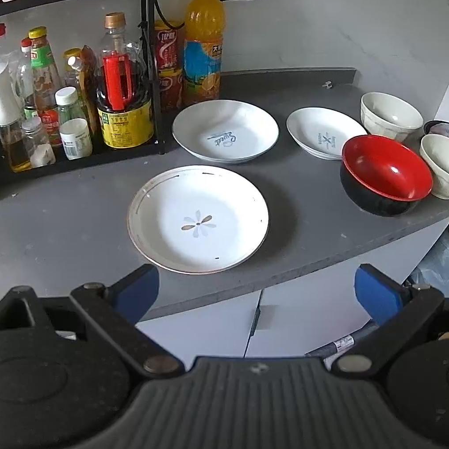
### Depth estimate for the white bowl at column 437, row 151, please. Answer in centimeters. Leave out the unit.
65.4

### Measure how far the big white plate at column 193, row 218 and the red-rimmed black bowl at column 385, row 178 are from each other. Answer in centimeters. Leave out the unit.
35.9

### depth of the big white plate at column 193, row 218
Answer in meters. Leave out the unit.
0.501

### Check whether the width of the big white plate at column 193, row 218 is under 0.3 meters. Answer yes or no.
Yes

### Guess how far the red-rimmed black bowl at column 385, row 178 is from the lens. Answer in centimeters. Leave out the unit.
59.4

